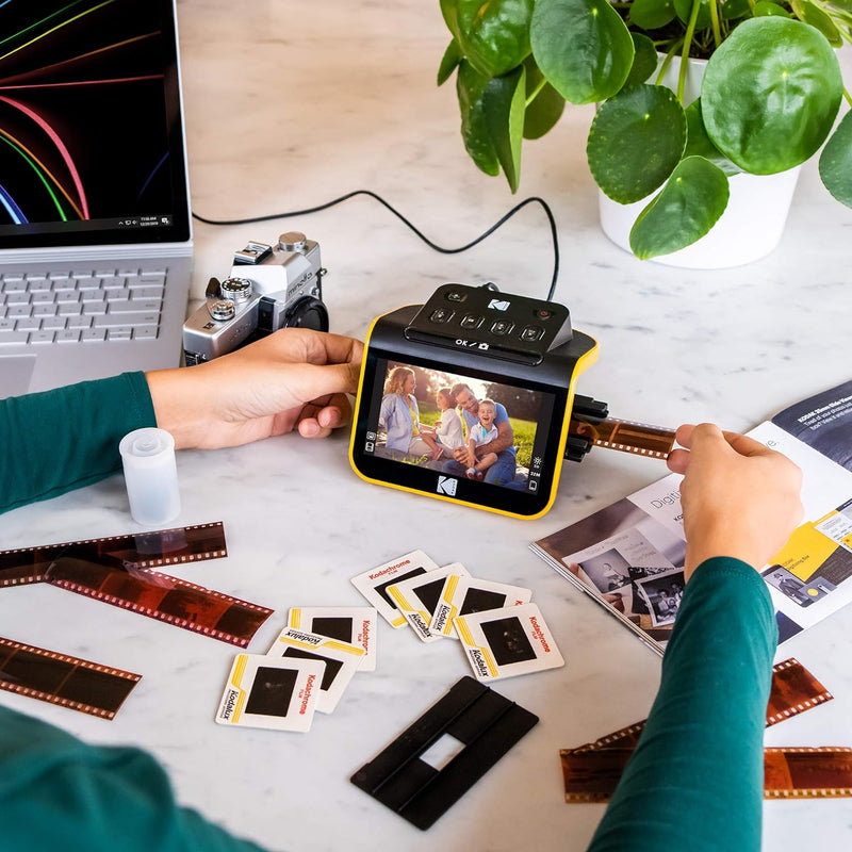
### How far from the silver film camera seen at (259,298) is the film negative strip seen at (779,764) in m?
0.419 metres

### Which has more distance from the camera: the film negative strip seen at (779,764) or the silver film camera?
the silver film camera

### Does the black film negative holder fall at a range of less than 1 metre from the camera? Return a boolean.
true

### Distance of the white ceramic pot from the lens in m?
1.098 metres

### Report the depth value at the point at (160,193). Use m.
1.049 metres

